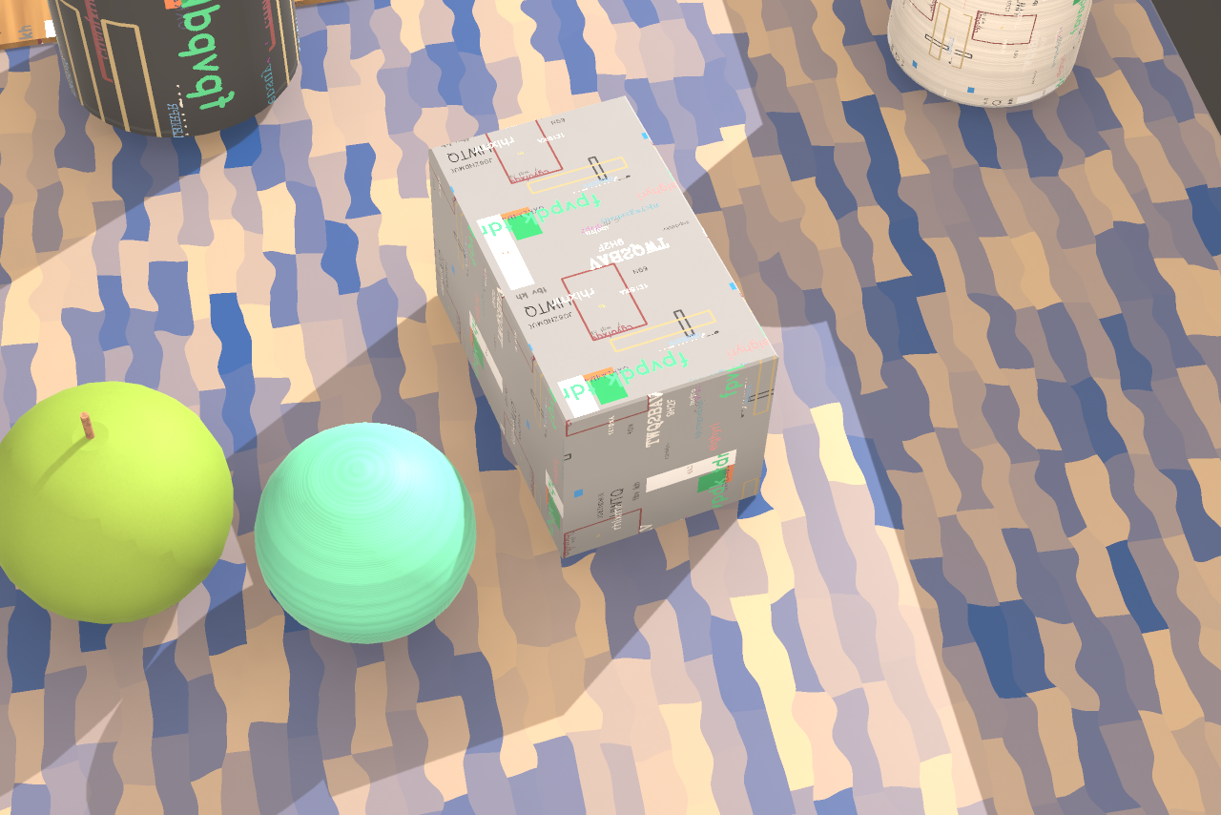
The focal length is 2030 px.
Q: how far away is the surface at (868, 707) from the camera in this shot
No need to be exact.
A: 62 cm
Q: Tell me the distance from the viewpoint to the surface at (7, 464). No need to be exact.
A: 60 cm
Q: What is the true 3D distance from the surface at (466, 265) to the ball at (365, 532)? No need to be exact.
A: 11 cm
